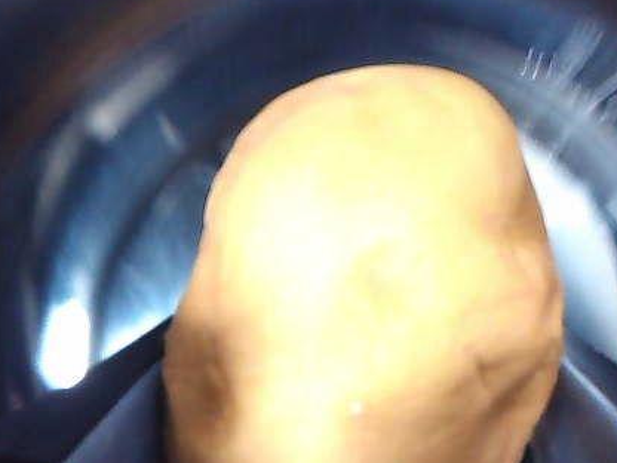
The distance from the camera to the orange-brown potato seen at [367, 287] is 0.089 meters.
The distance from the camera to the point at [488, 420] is 0.093 meters.
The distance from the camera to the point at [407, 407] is 0.086 meters.
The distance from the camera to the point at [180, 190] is 0.182 meters.
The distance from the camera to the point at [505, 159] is 0.099 meters.
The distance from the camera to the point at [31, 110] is 0.162 meters.
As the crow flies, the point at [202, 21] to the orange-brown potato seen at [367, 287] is 0.099 meters.
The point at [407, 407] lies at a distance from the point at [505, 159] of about 0.039 meters.
